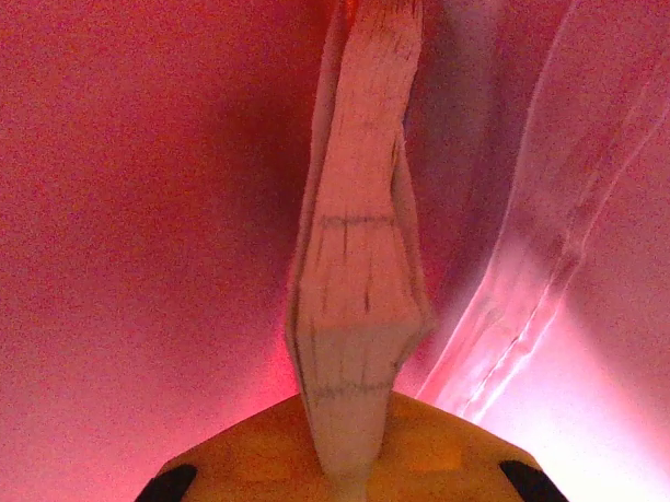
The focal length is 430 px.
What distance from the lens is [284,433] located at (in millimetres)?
72

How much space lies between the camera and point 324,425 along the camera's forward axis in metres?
0.065

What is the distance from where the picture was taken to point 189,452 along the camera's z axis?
67 mm

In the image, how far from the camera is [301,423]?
7.6 centimetres

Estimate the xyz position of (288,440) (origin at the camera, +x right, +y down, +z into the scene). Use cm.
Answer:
(-0.8, 3.1, 7.1)

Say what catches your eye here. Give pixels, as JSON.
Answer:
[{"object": "book", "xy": [355, 263]}]

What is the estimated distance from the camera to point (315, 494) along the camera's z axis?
0.055 meters

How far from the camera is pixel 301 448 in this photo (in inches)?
2.70

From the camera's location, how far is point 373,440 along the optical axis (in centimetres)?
6.8

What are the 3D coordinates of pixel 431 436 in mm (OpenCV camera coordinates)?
(16, 31, 70)

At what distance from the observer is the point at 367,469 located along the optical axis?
6.1 centimetres
